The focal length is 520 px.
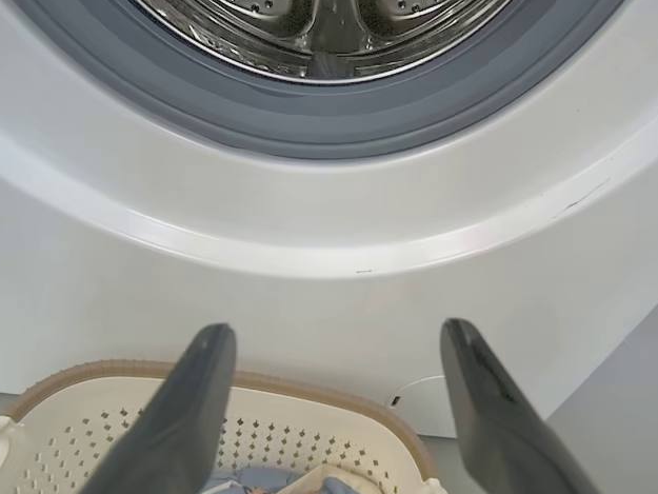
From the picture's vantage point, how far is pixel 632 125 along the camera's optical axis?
0.892 ft

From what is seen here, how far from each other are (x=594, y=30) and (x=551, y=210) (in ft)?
0.34

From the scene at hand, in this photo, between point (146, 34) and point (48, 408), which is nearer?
point (146, 34)

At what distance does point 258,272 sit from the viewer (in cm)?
33.7

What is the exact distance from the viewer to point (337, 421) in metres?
0.39

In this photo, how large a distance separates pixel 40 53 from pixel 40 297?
0.560 ft

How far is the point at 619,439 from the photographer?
21.54 inches

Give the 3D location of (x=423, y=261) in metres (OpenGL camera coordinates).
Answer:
(0.061, -0.010, -0.330)

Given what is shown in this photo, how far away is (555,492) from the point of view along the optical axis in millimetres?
71

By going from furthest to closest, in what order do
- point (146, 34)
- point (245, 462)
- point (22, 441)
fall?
point (245, 462)
point (22, 441)
point (146, 34)

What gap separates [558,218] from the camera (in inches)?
11.82

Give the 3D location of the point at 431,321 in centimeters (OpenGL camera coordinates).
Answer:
(7.4, -5.4, -36.9)

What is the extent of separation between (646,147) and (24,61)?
1.066 ft

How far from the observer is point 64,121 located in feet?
0.92

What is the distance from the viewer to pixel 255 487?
0.39 meters

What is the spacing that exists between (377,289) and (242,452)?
18.3cm

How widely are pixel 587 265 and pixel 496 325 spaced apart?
0.256ft

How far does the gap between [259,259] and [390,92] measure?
0.14 m

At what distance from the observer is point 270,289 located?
0.35m

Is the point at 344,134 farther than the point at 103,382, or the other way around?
the point at 103,382

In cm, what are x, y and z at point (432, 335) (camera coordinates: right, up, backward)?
(7.7, -6.6, -38.0)

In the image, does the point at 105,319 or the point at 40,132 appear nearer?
the point at 40,132

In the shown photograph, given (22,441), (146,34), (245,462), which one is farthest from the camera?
(245,462)
